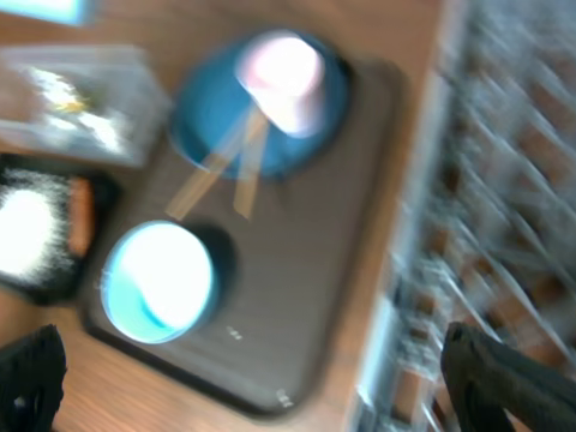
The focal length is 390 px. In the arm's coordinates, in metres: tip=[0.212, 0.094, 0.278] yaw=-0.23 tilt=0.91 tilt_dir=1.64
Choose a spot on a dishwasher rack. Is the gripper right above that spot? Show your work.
Dishwasher rack: at (510, 247)
Spot straight below the gripper: (364, 380)
Error right in the image ≈ 0.133 m
Error up in the image ≈ 0.102 m
Image right, in the arm's axes = (cos(yaw), sin(yaw)) = (cos(-0.23), sin(-0.23)) = (0.974, -0.228)
Image up, in the arm's axes = (-sin(yaw), cos(yaw)) = (0.228, 0.974)
Move = error right · image right + error up · image up = 0.133 · (0.974, -0.228) + 0.102 · (0.228, 0.974) = (0.153, 0.069) m
Target = tip + move = (0.212, 0.094) + (0.153, 0.069) = (0.365, 0.163) m
Length of the move = √(0.153² + 0.069²) = 0.168 m
Lined up (within 0.02 m)? 0.168 ≥ 0.02, so no
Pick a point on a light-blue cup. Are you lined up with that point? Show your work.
Light-blue cup: at (159, 276)
Spot straight below the gripper: (364, 380)
Error right in the image ≈ -0.215 m
Error up in the image ≈ 0.111 m
Image right, in the arm's axes = (cos(yaw), sin(yaw)) = (cos(-0.23), sin(-0.23)) = (0.974, -0.228)
Image up, in the arm's axes = (-sin(yaw), cos(yaw)) = (0.228, 0.974)
Move = error right · image right + error up · image up = -0.215 · (0.974, -0.228) + 0.111 · (0.228, 0.974) = (-0.184, 0.157) m
Target = tip + move = (0.212, 0.094) + (-0.184, 0.157) = (0.028, 0.251) m
Length of the move = √((-0.184)² + 0.157²) = 0.242 m
Lined up (within 0.02 m)? 0.242 ≥ 0.02, so no
